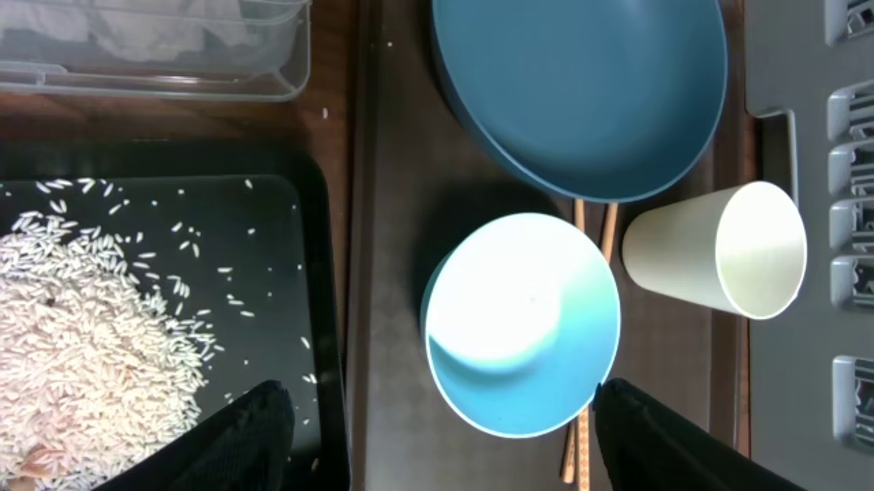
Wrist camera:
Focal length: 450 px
If air were blown at the cup from the photo's middle outward, which way would the cup be pushed, right or left? Right.
On which side of the cup, left or right as the camera sees it, should a brace go so it doesn't tip when the gripper pulls it sideways? Left.
